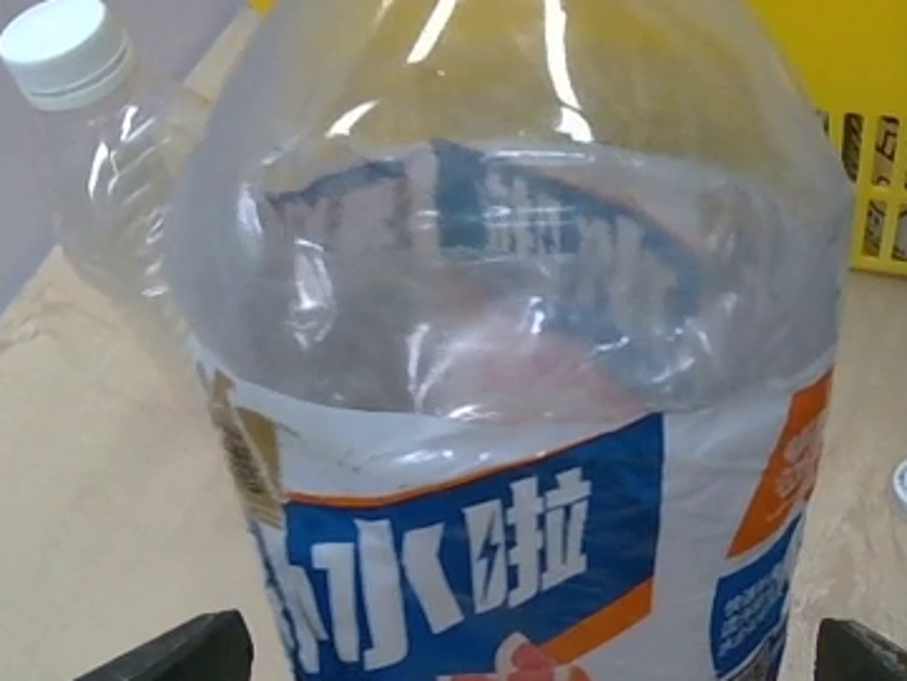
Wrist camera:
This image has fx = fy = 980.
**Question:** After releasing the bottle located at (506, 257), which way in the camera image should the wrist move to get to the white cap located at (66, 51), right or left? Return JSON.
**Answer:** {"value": "left"}

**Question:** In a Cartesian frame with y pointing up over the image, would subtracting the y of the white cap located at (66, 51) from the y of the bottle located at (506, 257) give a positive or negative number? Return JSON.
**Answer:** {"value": "negative"}

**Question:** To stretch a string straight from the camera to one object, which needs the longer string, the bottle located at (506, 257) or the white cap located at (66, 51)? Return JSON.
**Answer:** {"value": "the white cap"}

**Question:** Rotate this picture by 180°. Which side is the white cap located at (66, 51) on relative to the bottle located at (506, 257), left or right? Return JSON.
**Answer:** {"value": "right"}

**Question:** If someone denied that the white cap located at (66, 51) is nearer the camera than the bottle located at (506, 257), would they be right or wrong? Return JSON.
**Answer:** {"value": "right"}

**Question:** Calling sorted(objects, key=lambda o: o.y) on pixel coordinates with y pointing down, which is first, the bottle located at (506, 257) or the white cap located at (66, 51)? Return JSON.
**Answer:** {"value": "the white cap"}

